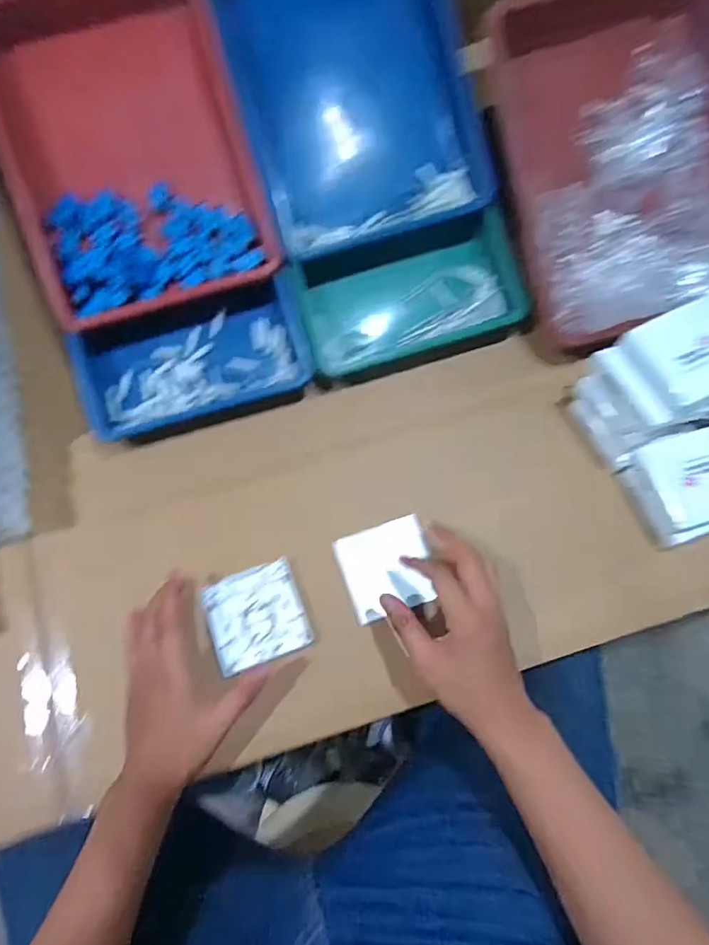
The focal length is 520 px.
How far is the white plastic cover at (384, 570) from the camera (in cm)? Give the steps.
Edge pixels: (344, 582), (430, 553)
Actual span: about 9.0 cm
Apparent span = sqrt((430 - 344)^2 + (582 - 553)^2) = 91 px
Distance = focal length * actual span / apparent span = 520 * 9.0 / 91 = 51.4 cm
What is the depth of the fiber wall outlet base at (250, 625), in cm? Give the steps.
Edge pixels: (208, 634), (302, 601)
Actual span: about 9.8 cm
Apparent span = sqrt((302 - 208)^2 + (634 - 601)^2) = 100 px
Distance = focal length * actual span / apparent span = 520 * 9.8 / 100 = 51.0 cm
